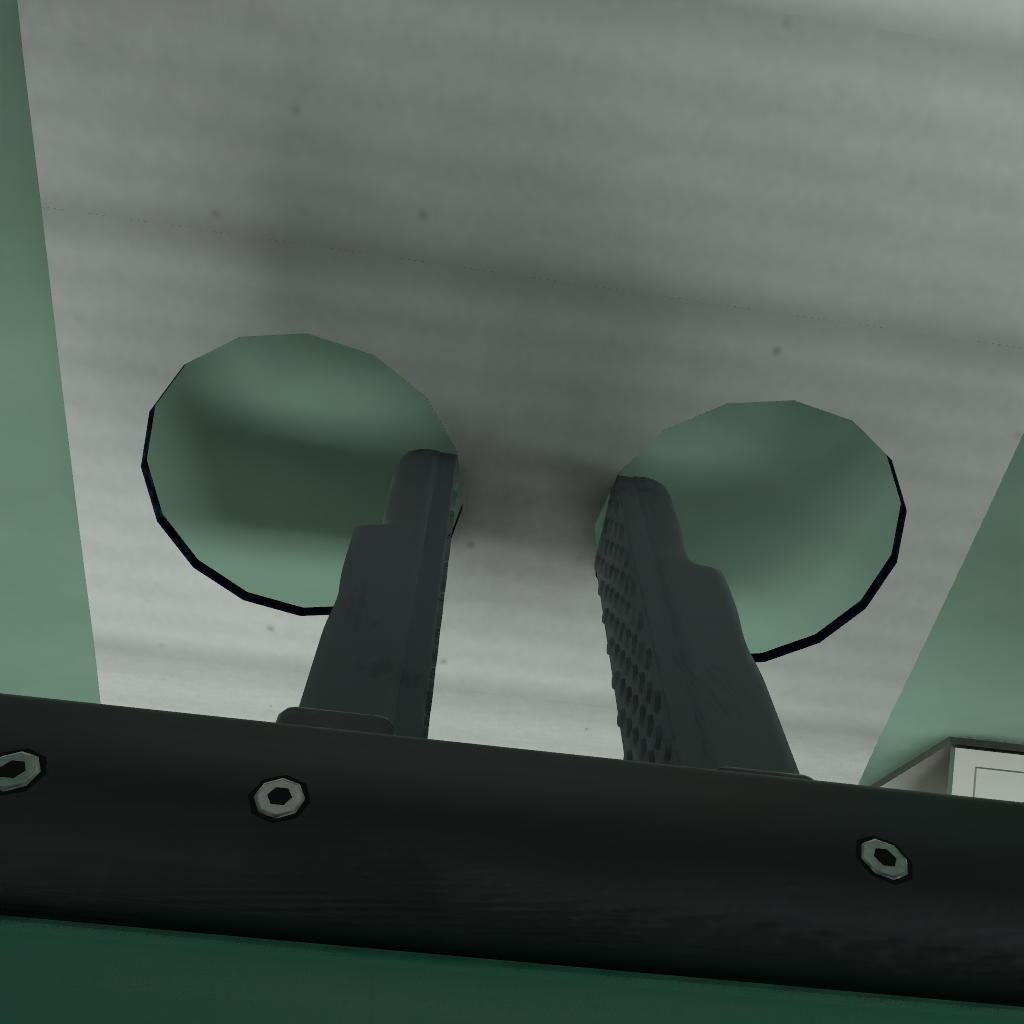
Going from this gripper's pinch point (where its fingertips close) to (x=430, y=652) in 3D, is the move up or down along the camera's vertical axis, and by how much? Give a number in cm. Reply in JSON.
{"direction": "down", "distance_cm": 1.8}

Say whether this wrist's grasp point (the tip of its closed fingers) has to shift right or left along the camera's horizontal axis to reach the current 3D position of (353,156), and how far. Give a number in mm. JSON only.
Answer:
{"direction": "left", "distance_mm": 27}

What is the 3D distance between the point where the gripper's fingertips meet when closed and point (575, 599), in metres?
0.021

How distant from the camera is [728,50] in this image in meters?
0.125

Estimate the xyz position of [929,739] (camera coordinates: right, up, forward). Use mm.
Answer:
(169, -92, 351)

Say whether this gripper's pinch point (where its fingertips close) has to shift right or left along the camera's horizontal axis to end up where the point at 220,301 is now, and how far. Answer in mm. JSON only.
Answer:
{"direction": "left", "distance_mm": 51}

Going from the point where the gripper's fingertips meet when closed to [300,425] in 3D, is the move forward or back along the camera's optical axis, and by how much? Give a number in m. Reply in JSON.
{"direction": "forward", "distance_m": 0.046}

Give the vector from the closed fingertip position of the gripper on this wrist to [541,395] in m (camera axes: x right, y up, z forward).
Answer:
(0.002, 0.020, -0.014)

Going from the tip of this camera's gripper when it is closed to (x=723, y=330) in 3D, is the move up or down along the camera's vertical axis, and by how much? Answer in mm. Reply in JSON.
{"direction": "up", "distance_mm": 30}

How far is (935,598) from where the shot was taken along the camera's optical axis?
17.1 centimetres

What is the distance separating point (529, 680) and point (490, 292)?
8.2cm

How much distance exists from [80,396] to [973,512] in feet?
0.533

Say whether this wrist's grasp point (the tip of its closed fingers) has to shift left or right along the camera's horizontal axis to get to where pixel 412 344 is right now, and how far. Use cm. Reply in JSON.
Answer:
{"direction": "left", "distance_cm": 2.0}

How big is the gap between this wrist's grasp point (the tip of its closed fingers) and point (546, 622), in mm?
25

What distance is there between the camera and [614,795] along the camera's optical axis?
2.95 inches

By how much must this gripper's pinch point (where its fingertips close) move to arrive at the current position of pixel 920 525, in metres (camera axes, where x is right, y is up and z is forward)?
(0.073, -0.003, -0.002)

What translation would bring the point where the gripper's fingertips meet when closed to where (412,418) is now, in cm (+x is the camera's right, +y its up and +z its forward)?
(-2.7, 2.2, 4.1)

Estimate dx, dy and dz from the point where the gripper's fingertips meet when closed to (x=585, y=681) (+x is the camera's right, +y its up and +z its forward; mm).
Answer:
(12, -36, 17)

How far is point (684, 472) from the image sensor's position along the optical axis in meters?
0.217

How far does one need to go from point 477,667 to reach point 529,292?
79 mm
